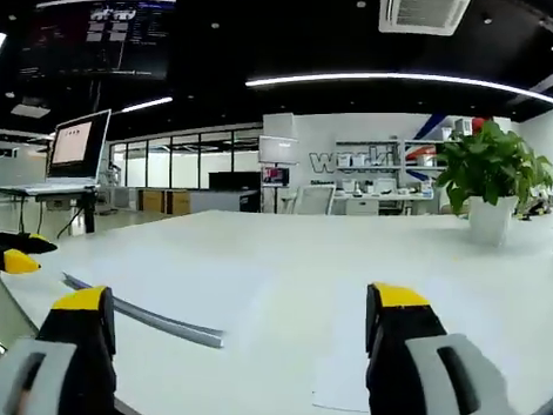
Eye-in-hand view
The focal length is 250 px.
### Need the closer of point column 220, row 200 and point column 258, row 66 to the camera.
point column 258, row 66

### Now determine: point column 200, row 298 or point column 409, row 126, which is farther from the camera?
point column 409, row 126

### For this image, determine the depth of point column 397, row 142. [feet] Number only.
16.0

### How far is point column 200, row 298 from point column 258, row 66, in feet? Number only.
12.1

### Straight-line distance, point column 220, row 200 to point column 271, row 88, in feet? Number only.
8.0

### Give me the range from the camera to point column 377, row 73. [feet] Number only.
10.7

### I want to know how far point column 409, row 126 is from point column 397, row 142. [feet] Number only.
1.8

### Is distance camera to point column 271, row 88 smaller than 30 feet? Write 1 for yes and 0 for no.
1

